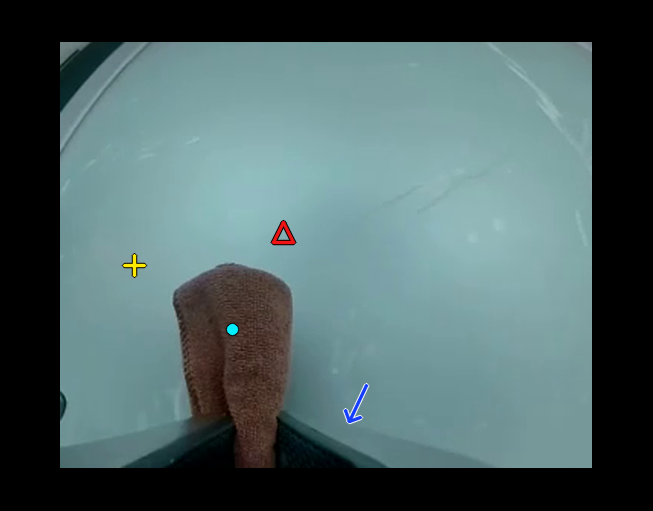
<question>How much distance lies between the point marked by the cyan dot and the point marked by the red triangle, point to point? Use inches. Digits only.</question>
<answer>3.0</answer>
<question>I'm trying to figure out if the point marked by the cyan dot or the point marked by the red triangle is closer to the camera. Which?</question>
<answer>point marked by the cyan dot</answer>
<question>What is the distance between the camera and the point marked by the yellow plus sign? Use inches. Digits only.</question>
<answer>5.7</answer>
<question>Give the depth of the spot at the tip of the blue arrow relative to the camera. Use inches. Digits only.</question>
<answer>4.1</answer>
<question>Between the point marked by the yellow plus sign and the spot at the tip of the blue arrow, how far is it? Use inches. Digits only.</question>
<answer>7.7</answer>
